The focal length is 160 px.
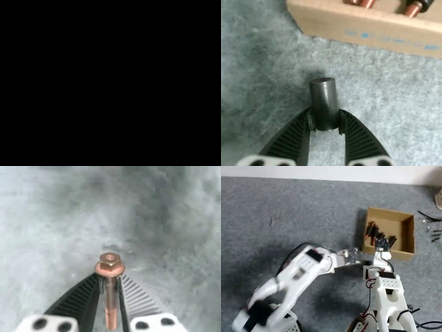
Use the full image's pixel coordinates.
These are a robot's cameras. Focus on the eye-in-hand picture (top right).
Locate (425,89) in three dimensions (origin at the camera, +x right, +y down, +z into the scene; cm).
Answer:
(7.4, 0.5, 13.0)

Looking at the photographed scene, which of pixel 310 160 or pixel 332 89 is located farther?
pixel 310 160

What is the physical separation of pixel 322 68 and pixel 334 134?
56 mm

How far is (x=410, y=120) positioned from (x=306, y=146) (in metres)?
0.087

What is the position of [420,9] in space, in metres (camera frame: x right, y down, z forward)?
(0.066, -0.058, 0.121)

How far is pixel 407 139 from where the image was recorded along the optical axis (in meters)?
0.129

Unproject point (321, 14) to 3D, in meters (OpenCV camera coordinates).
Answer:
(-0.008, -0.038, 0.087)

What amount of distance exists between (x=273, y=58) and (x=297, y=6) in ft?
0.194

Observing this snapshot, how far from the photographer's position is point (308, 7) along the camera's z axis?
0.082m

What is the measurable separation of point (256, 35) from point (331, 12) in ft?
0.260

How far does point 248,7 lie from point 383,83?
0.424 ft

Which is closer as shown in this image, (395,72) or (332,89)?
(332,89)

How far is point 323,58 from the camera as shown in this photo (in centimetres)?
12.9

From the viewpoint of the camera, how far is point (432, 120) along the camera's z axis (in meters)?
0.130

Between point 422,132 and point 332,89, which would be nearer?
point 332,89

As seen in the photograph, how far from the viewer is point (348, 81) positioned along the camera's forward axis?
0.129 m

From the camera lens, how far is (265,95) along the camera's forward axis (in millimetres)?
128

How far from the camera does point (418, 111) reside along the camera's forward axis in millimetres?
130

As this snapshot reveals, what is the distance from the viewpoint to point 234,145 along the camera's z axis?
12.6 cm

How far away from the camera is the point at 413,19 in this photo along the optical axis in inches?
3.18

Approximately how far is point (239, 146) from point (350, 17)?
13.0 centimetres
